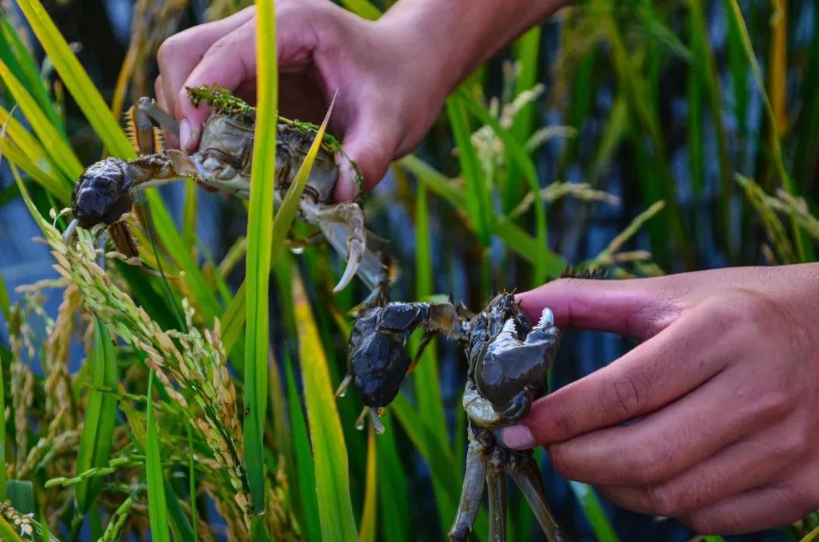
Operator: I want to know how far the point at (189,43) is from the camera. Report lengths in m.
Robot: Maybe 0.575 m.
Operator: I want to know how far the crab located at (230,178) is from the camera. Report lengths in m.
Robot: Maybe 0.537 m.
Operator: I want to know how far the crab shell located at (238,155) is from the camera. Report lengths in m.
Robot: Maybe 0.534 m.
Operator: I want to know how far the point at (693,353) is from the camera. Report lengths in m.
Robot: Maybe 0.432 m.
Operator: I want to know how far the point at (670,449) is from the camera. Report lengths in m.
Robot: Maybe 0.431 m.
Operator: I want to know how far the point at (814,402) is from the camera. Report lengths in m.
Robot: Maybe 0.448 m.
